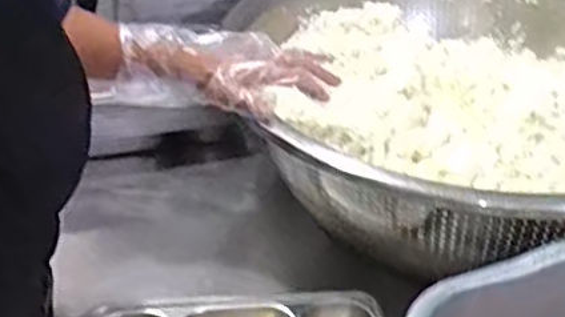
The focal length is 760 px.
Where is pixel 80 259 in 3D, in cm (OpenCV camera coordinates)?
(-21.5, 10.7, 88.2)

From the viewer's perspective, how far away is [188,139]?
114.1 cm

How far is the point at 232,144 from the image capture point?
1160 millimetres

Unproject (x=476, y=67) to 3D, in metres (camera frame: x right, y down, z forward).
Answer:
(0.267, -0.125, 1.022)

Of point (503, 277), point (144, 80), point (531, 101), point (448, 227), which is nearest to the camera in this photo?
point (503, 277)

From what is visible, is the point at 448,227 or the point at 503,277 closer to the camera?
the point at 503,277

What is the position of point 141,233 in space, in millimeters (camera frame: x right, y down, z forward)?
(-162, 87, 944)

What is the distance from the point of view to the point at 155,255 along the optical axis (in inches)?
36.25

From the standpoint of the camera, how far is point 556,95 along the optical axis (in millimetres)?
954

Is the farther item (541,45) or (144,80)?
(541,45)

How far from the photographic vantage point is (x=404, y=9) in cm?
123.3

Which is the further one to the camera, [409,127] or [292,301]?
[409,127]

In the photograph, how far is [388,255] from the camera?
38.41 inches

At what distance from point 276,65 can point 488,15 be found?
1.941 feet

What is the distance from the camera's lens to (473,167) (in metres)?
0.874

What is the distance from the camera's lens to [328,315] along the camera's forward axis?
0.798m

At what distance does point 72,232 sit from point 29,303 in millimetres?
255

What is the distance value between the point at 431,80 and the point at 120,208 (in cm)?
46.2

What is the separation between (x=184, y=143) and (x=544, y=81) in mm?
516

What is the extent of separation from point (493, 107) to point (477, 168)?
128mm

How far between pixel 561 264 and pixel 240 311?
0.310m

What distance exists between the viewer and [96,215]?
3.071 ft

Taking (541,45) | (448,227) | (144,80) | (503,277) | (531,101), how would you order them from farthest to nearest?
1. (541,45)
2. (531,101)
3. (144,80)
4. (448,227)
5. (503,277)
